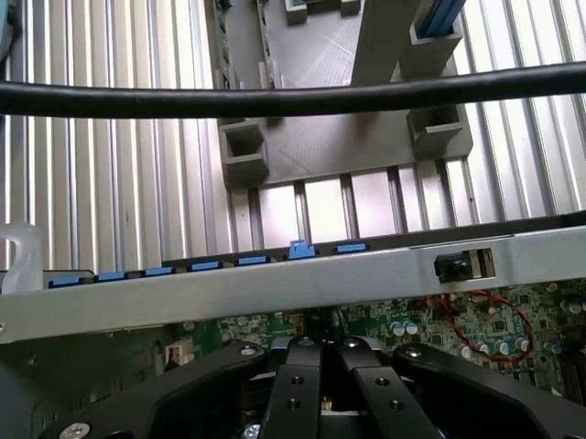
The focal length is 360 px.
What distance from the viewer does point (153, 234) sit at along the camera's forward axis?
302 millimetres

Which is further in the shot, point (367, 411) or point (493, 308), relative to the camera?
point (493, 308)

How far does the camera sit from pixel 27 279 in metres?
0.157

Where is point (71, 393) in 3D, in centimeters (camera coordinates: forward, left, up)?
(16.8, 10.4, -8.0)

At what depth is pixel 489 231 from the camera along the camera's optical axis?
268 millimetres

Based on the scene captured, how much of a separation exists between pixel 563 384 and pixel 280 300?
248mm

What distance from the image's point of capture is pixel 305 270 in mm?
123

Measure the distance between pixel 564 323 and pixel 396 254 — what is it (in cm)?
21.6

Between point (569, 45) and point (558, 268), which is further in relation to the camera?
point (569, 45)

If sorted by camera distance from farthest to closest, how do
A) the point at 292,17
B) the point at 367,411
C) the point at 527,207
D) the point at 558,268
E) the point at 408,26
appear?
the point at 292,17, the point at 527,207, the point at 408,26, the point at 558,268, the point at 367,411

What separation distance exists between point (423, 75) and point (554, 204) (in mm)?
150

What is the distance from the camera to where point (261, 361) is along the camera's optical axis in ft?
0.348

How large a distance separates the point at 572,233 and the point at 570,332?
0.184 m

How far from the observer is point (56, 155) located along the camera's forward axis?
31.8cm

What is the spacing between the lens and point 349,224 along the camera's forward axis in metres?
0.296

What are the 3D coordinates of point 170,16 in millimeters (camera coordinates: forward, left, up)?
(331, 113, 193)

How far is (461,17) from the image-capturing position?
314 mm
